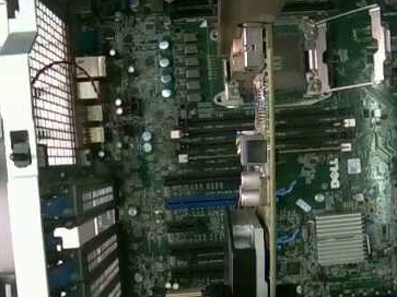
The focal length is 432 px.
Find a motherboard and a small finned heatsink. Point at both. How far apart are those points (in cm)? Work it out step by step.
Motherboard: pixel (375, 152), depth ≈ 38.3 cm
Small finned heatsink: pixel (339, 237), depth ≈ 38.0 cm
Offset across the image ≈ 8.2 cm
Depth offset = 38.3 - 38.0 = 0.3 cm
Distance = √(offset across the image² + depth offset²) = √(8.2² + 0.3²) = 8.2 cm
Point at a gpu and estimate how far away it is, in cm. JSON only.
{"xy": [261, 228], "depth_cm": 14.5}
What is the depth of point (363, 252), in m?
0.382
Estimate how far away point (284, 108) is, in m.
0.378
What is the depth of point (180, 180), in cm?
37.4
